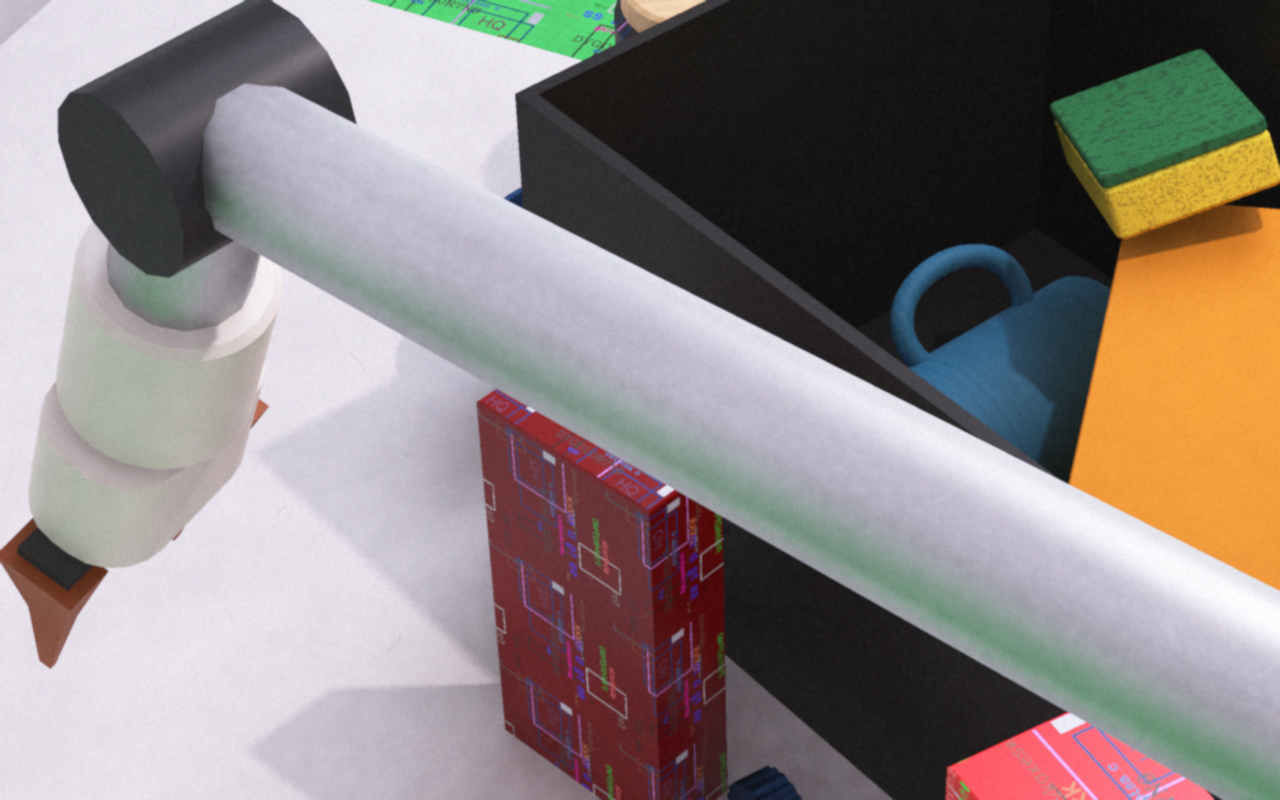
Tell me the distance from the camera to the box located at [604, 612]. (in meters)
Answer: 1.19
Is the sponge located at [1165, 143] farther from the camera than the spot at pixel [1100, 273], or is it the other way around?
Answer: spot at pixel [1100, 273]
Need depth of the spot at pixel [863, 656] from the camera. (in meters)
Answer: 1.23
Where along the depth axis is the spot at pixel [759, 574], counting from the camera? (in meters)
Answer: 1.27
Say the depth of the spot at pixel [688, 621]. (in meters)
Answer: 1.18
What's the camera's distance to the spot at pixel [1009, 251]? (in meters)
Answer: 1.51
